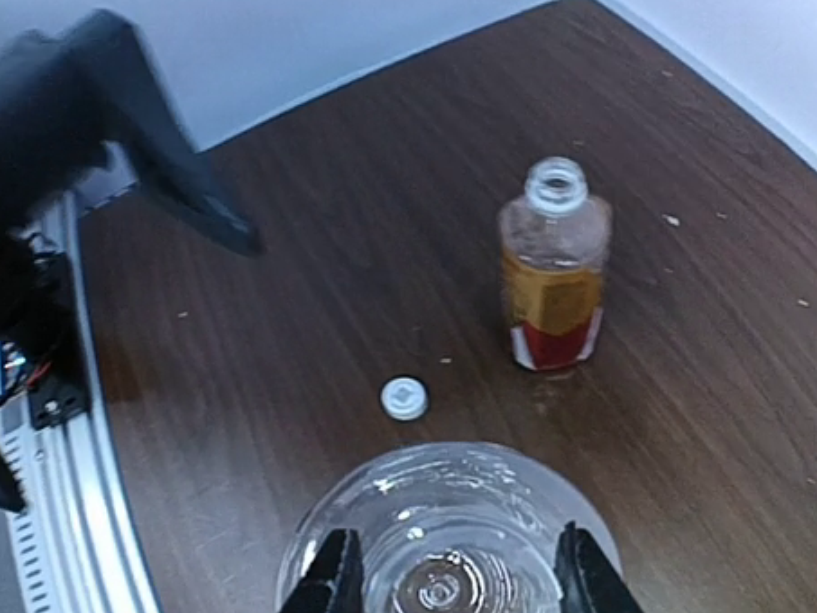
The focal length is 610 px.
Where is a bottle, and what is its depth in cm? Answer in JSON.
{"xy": [556, 226], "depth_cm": 34.0}
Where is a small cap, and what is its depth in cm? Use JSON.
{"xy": [404, 393], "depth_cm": 44.5}
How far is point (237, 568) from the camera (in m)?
0.38
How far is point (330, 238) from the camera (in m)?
0.55
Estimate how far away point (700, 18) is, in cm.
63.4
